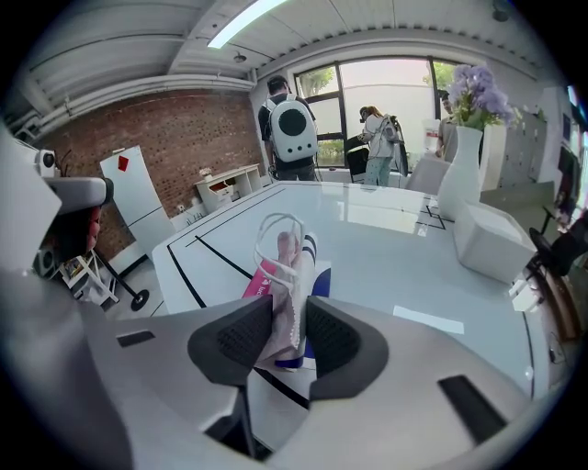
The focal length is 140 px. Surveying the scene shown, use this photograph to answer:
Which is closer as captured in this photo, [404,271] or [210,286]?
[404,271]

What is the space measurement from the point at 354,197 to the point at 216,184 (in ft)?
7.730

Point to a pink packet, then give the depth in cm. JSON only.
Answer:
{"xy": [258, 276], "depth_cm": 17.6}

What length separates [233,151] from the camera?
8.892 ft

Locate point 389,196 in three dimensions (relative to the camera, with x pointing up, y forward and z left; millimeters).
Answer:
(99, 352, -288)

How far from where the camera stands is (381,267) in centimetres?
17.0

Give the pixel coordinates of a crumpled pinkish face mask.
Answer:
(285,262)

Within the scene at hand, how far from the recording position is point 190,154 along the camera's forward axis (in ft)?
6.628

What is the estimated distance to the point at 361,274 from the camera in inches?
6.63

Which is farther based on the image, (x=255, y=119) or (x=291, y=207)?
(x=255, y=119)

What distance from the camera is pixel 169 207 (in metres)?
1.957

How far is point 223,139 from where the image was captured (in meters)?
2.440

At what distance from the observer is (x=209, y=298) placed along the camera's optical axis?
0.170 meters

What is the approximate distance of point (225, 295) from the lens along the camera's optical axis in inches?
6.81

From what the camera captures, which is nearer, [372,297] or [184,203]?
[372,297]

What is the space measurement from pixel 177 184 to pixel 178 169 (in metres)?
0.276

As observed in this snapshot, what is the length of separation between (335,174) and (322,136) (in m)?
0.899

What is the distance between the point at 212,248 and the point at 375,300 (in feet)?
0.974

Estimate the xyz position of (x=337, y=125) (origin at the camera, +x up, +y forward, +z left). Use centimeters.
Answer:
(209.7, 230.1, -93.9)
